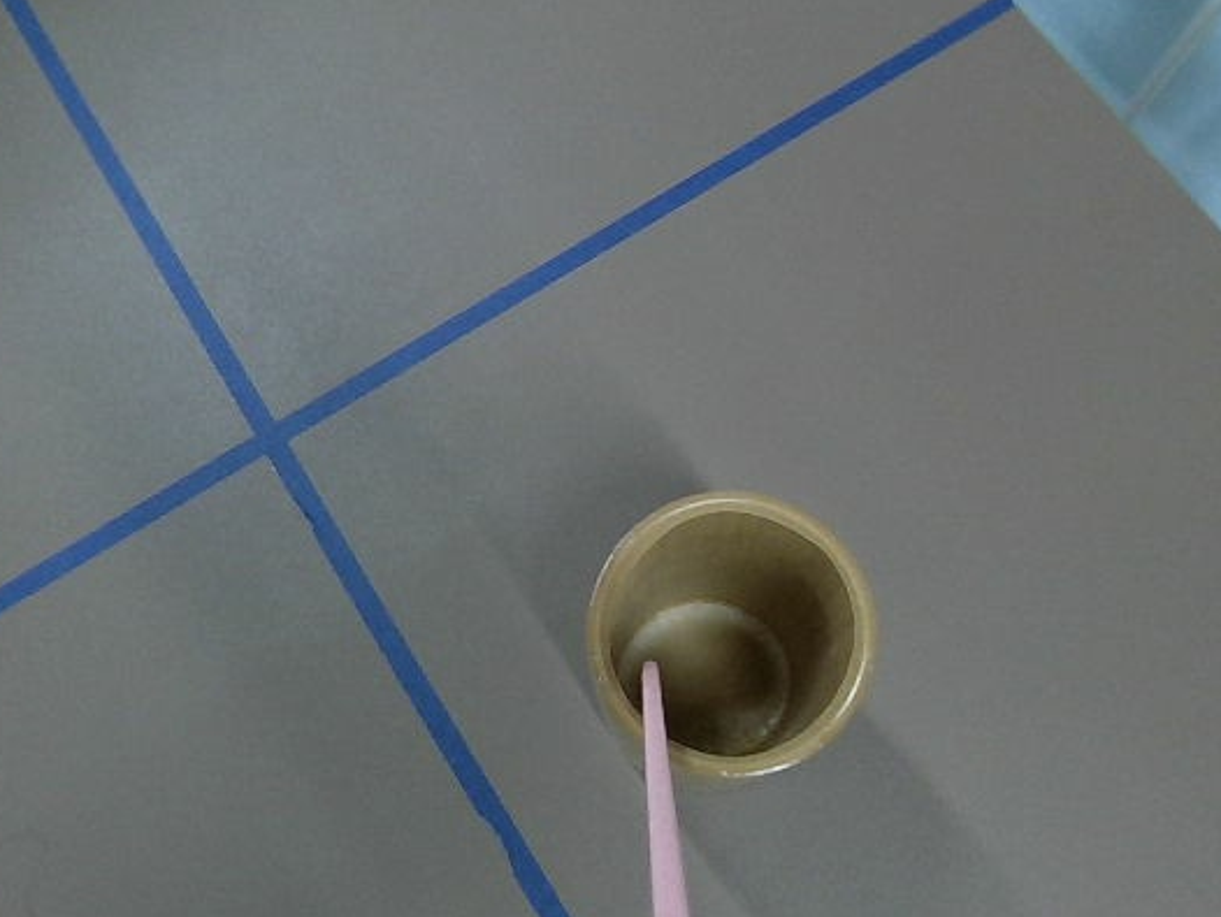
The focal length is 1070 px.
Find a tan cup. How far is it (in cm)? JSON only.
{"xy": [727, 588], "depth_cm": 39.4}
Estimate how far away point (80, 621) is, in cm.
44.0
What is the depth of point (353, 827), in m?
0.416
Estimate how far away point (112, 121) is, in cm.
50.4
